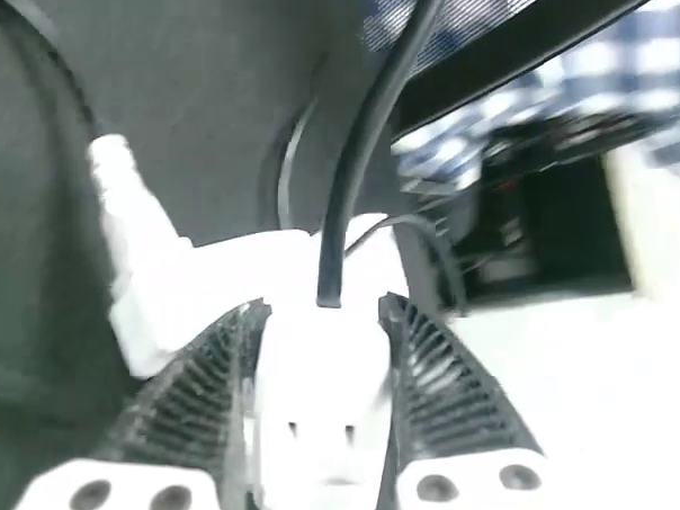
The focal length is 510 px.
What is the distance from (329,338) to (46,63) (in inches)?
4.46

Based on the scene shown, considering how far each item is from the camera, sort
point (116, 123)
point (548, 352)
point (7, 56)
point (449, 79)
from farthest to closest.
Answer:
point (548, 352) → point (449, 79) → point (116, 123) → point (7, 56)

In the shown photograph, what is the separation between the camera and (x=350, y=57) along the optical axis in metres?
0.269

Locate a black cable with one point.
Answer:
[374,115]

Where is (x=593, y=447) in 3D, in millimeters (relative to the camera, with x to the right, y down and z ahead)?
(519, 393, 1061)

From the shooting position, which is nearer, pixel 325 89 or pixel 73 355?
pixel 73 355

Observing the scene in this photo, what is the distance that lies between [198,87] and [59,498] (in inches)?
5.87

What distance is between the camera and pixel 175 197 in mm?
170

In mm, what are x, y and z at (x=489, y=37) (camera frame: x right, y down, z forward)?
(96, -140, 328)

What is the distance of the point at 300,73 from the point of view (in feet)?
0.764

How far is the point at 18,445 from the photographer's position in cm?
12.4

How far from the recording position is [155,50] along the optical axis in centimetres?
17.4

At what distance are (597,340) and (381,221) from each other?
1.161 metres

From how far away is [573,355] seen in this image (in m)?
1.265

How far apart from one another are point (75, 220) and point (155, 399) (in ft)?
0.247

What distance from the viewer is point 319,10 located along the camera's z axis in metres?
0.254

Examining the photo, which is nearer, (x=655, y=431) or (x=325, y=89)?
(x=325, y=89)

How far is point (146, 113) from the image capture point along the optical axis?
16.7 centimetres
